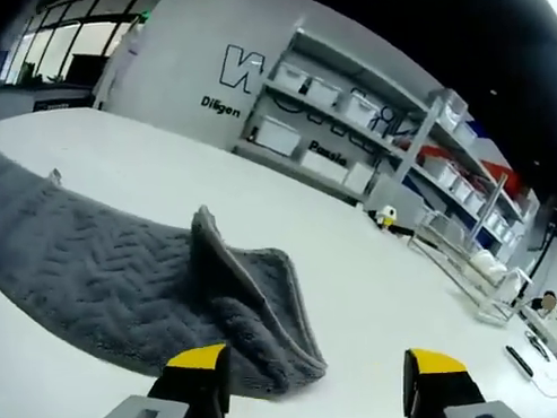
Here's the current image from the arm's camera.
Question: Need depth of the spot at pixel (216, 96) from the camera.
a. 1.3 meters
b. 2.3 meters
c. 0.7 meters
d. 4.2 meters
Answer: b. 2.3 meters

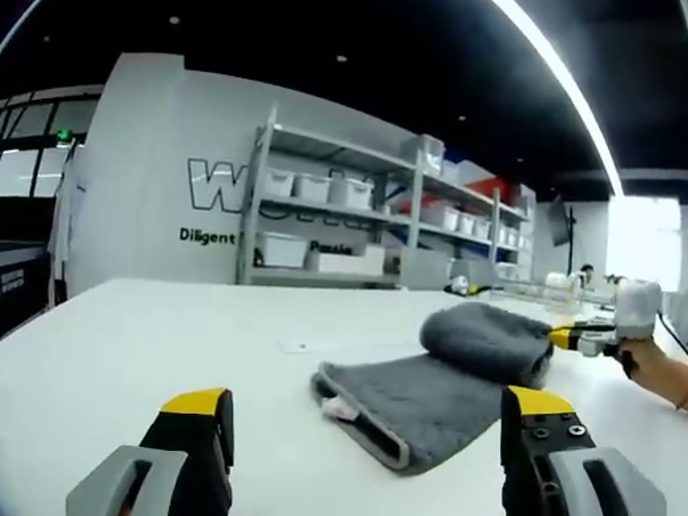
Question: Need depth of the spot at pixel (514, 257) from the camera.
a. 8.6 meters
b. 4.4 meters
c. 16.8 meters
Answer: b. 4.4 meters

